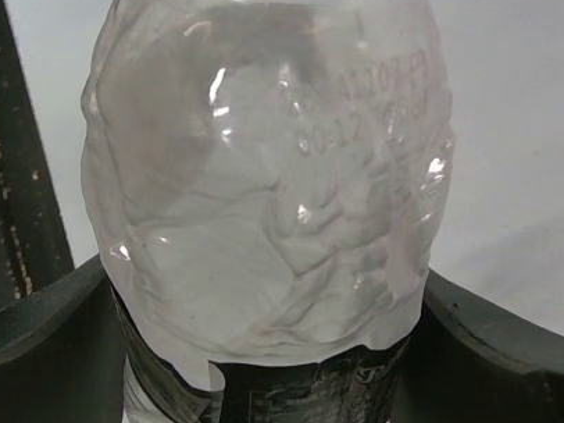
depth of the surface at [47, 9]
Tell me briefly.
The surface at [47, 9] sits 0.350 m from the camera.

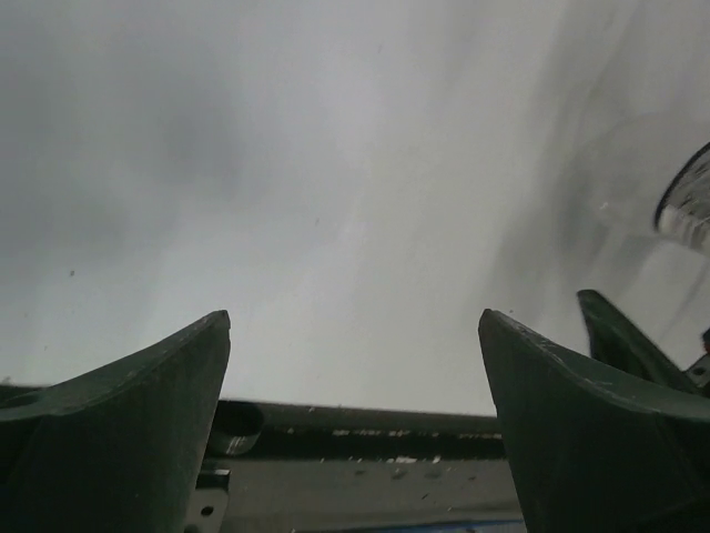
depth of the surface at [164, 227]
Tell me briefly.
The surface at [164, 227] sits 0.171 m from the camera.

